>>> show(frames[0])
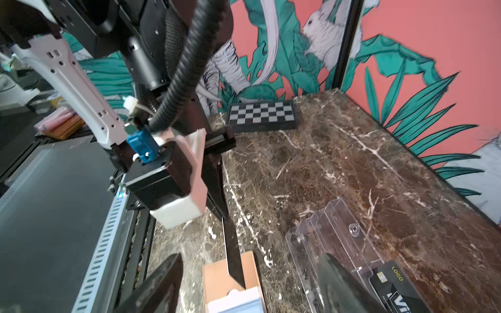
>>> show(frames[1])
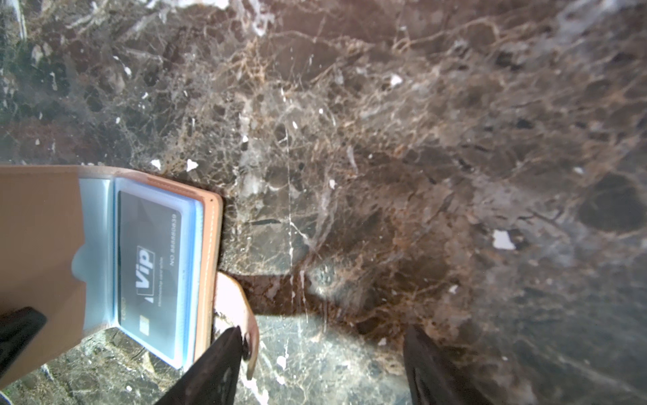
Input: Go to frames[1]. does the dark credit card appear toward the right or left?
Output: Left
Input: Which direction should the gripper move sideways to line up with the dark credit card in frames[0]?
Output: Right
